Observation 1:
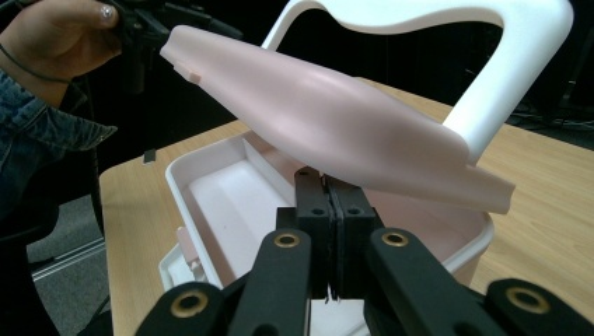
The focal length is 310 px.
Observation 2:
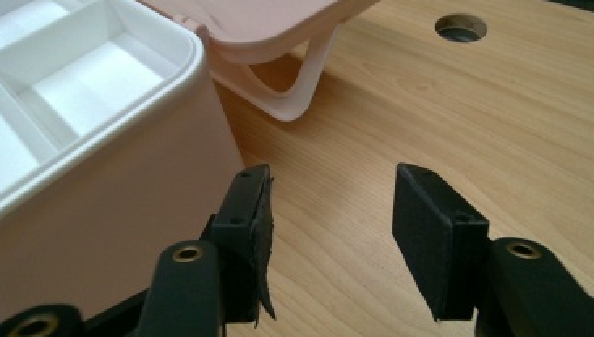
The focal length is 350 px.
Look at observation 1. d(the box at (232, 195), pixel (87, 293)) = 1.20 m
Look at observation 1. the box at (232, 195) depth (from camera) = 0.26 m
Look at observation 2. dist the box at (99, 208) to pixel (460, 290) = 0.15 m
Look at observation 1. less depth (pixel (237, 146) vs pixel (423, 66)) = pixel (237, 146)
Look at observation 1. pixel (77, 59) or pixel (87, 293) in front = pixel (77, 59)
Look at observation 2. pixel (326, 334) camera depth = 0.21 m
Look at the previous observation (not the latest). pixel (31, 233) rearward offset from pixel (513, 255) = 0.09 m
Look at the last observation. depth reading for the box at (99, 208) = 0.15 m
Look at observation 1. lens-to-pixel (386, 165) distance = 0.09 m
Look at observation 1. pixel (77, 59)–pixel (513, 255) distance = 0.47 m
